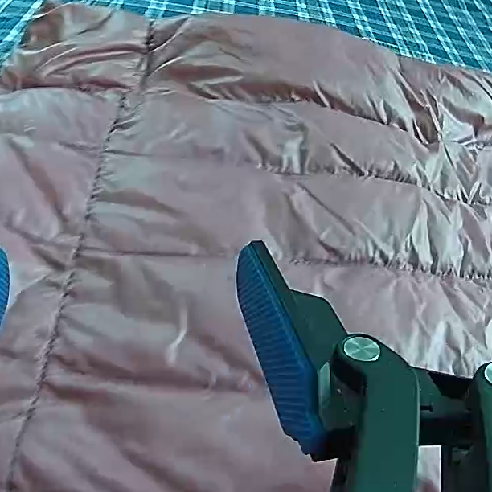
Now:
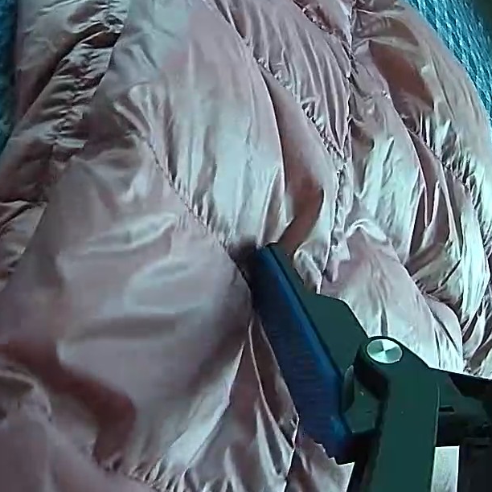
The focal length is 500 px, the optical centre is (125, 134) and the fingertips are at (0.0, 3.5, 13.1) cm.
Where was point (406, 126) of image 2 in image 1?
[209, 100]
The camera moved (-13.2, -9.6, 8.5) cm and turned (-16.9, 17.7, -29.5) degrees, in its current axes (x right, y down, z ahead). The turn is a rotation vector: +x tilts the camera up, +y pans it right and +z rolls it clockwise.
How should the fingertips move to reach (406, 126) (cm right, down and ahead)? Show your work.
In image 1: (209, 100)
Lens distortion: too large to triangulate
Depth ~ 19.8 cm
Right of the camera ~ 12.6 cm
Down from the camera ~ -0.4 cm
From the fingertips = (right, down, depth) - fingertips = (12.6, -0.4, 19.8) - (0.0, 3.5, 13.1) = (12.6, -3.9, 6.7) cm
If I closed now, would that point be between the fingertips? no
